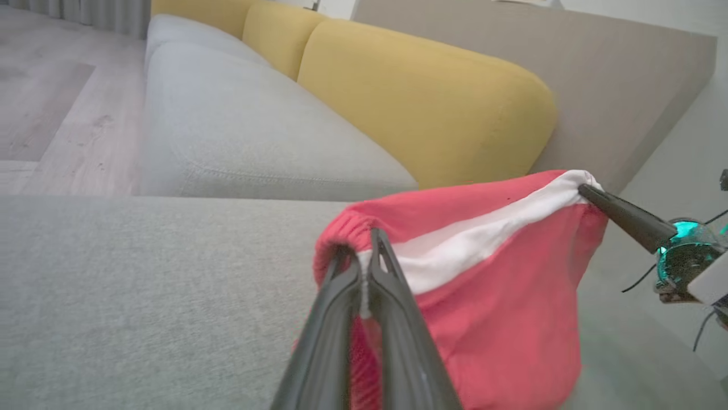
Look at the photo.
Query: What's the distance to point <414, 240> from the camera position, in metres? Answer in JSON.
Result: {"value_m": 0.125}
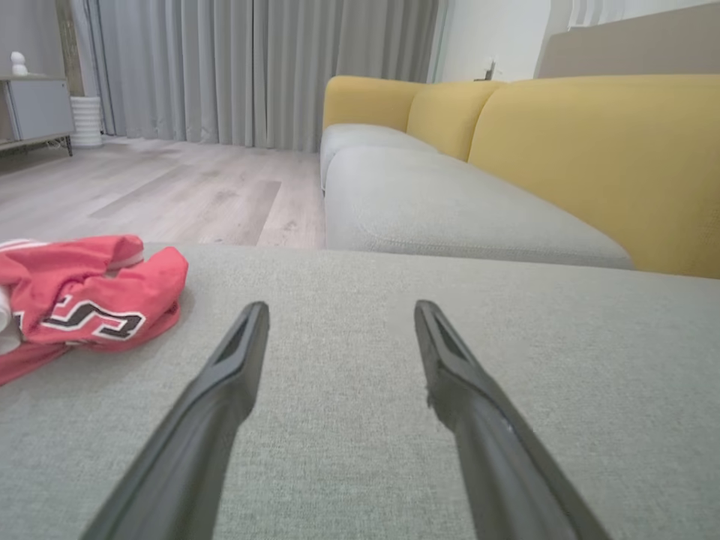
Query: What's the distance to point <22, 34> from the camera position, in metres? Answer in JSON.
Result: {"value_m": 2.300}
